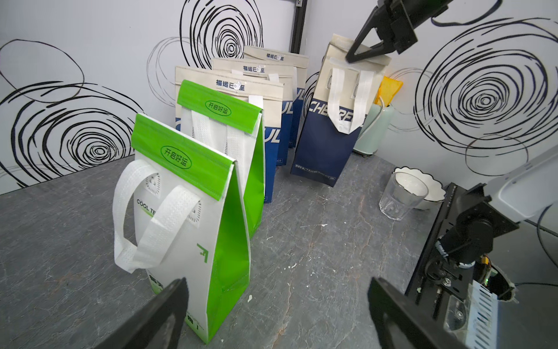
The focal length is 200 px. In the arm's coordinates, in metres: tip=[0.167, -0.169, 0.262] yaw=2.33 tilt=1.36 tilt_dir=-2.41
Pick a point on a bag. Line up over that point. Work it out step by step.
Bag: at (181, 178)
Where the gripper would land: below the picture
Gap right in the picture ≈ -0.082 m
Gap up in the picture ≈ 0.091 m
Picture right, in the arm's axes = (cos(yaw), sin(yaw)) = (cos(2.33), sin(2.33)) = (-0.688, 0.725)
Picture up, in the arm's axes = (-sin(yaw), cos(yaw)) = (-0.725, -0.688)
Move = gap right * picture right + gap up * picture up = -0.082 * (-0.688, 0.725) + 0.091 * (-0.725, -0.688) = (-0.010, -0.122) m
New position = tip + move = (0.167, -0.169) + (-0.010, -0.122) = (0.157, -0.291) m
Length of the move = sqrt((-0.010)^2 + (-0.122)^2) = 0.122 m
Lined up before moving (within 0.02 m)? 0.122 >= 0.02, so no
